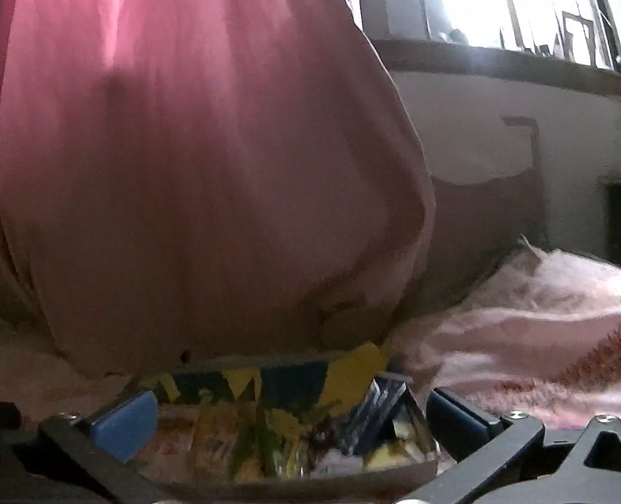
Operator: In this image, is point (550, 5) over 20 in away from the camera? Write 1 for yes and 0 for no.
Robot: 1
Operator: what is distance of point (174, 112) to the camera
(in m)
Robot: approximately 0.658 m
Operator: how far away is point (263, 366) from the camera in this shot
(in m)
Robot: approximately 0.558 m
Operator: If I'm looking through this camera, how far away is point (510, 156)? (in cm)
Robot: approximately 81.9 cm
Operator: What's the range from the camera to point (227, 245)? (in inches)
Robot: approximately 27.1 in
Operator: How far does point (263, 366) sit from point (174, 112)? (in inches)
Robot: approximately 17.4 in
